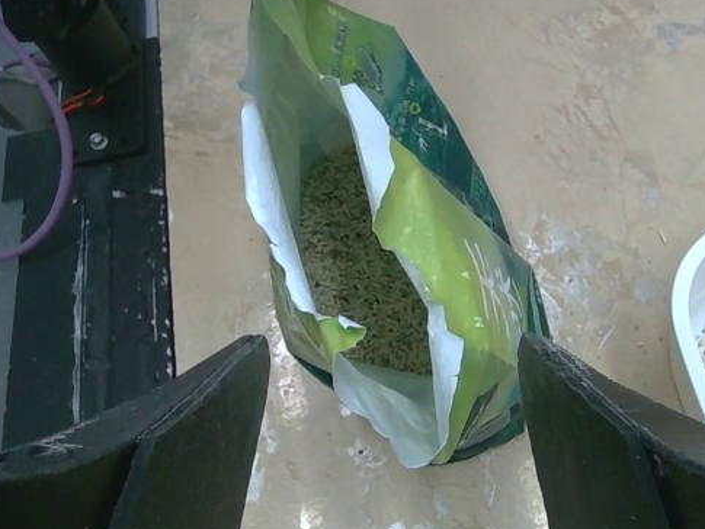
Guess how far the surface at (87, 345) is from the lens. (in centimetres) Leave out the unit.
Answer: 39.9
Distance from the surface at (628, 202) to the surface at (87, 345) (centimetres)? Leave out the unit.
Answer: 38.5
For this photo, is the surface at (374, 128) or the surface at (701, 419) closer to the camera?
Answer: surface at (374, 128)
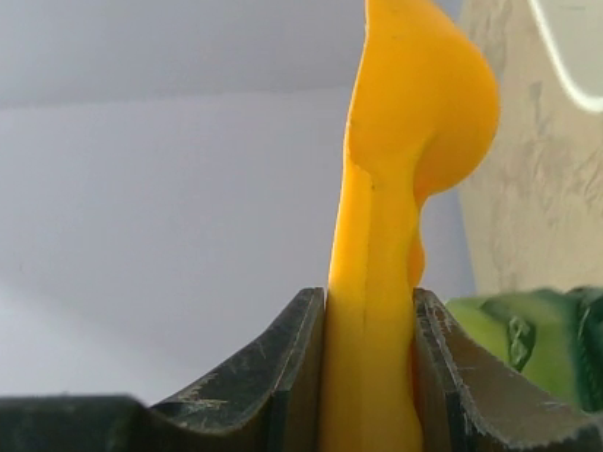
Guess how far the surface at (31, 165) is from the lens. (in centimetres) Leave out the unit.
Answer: 99.0
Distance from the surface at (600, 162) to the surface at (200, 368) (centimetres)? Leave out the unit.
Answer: 43.3
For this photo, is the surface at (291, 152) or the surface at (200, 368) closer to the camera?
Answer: surface at (200, 368)
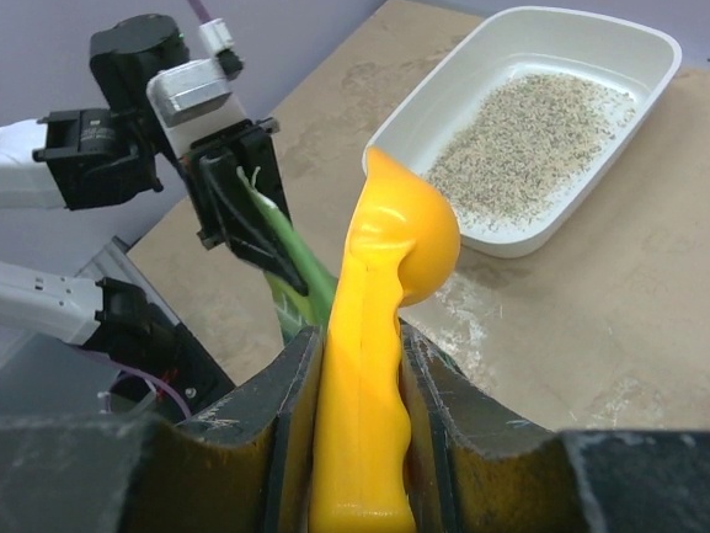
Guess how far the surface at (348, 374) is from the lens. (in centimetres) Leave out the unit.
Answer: 12.0
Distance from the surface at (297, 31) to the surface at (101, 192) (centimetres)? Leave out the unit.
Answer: 62.3
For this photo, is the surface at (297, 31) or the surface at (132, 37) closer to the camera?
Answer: surface at (132, 37)
